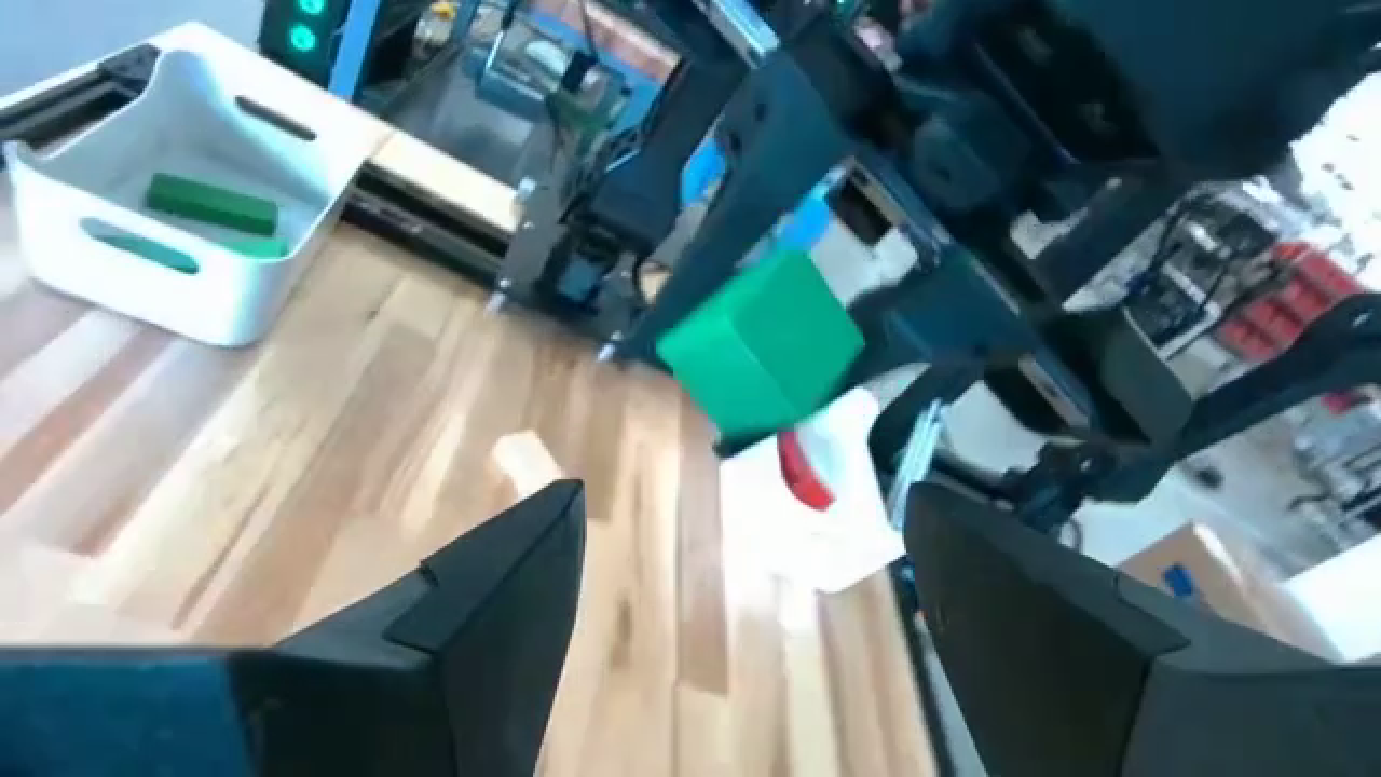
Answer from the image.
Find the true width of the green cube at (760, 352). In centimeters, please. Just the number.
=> 4.1
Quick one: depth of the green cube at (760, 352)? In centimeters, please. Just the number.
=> 15.3
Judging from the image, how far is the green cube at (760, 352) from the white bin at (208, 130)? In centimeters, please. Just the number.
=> 56.9
